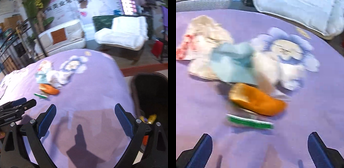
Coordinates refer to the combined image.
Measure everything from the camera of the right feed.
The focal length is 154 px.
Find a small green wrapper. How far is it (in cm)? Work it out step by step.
Location: (250, 122)
Opposite edges: (226, 118), (273, 127)
Span in the image = sqrt((273 - 226)^2 + (127 - 118)^2) = 48 px
Real span ≈ 5.5 cm
Depth = focal length * real span / span in the image = 154 * 5.5 / 48 = 17.6 cm
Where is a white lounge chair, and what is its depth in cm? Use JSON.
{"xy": [304, 0], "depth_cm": 138.8}
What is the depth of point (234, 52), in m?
0.191
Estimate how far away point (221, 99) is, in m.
0.198
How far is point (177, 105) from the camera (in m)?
0.178
